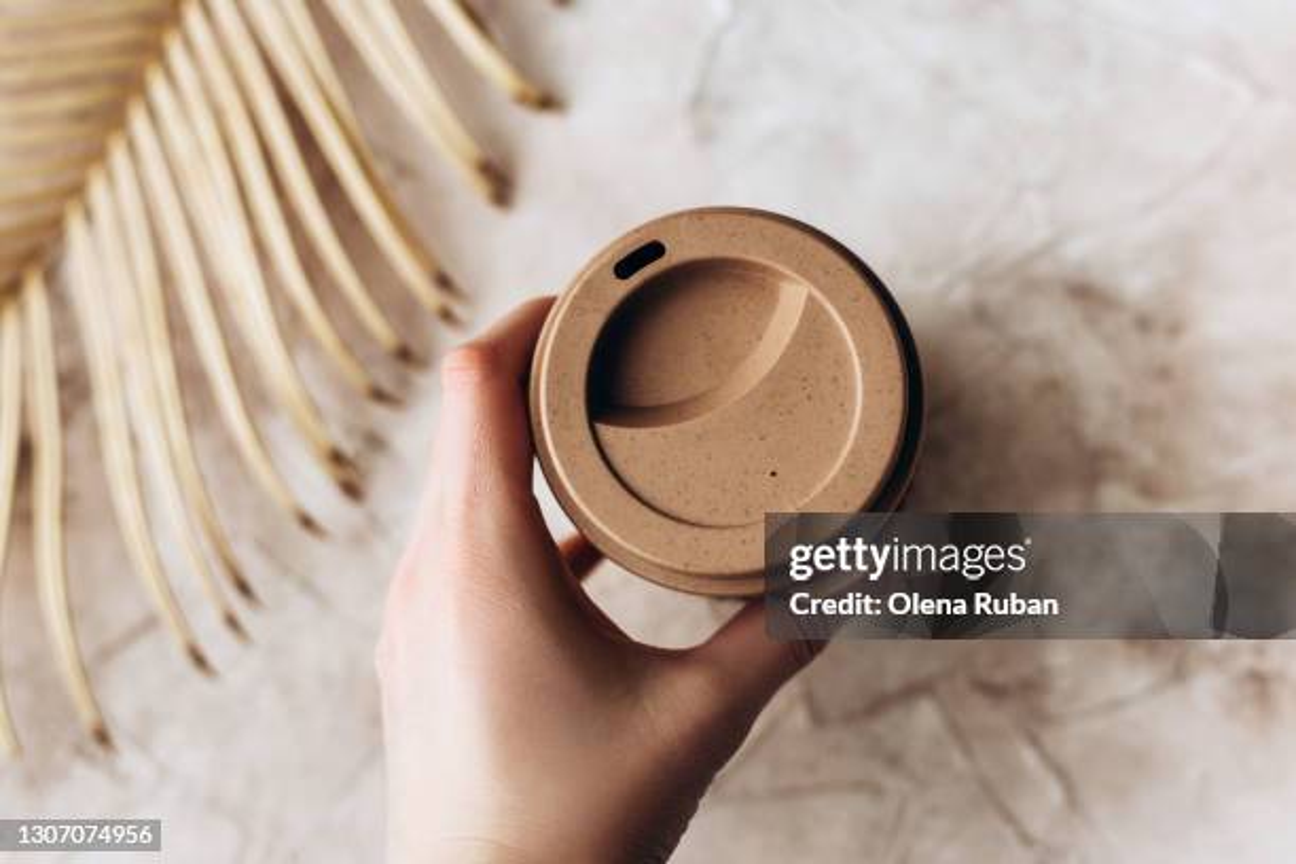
The takeaway coffee cup at <721, 394> has a width of 0.092 m.
The scene depth at the takeaway coffee cup at <721, 394> is 0.435 m.
